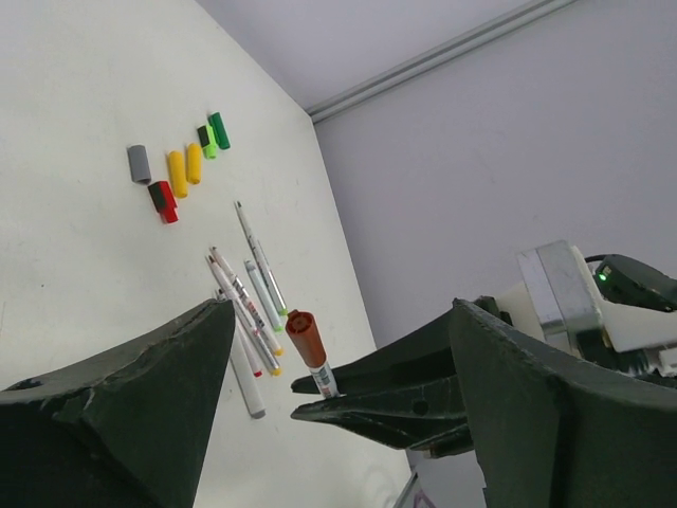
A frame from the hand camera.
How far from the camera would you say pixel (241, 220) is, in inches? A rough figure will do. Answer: ~18 inches
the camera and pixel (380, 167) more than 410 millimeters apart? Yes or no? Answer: yes
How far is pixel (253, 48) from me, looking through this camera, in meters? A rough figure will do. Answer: ~0.66 meters
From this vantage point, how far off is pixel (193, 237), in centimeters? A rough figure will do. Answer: ~37 centimeters
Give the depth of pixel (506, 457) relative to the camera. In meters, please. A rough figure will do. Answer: ~0.10 meters
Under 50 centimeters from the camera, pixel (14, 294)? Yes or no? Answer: yes
